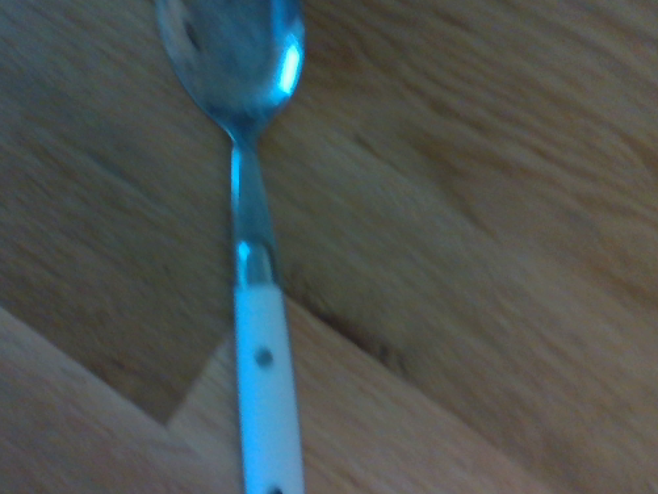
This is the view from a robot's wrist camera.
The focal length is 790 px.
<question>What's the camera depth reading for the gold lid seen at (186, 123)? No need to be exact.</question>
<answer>not in the image</answer>
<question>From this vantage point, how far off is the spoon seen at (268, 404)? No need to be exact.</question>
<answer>about 225 mm</answer>
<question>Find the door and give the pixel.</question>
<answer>door not found</answer>
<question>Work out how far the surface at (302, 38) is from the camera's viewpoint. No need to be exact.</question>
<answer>about 252 mm</answer>
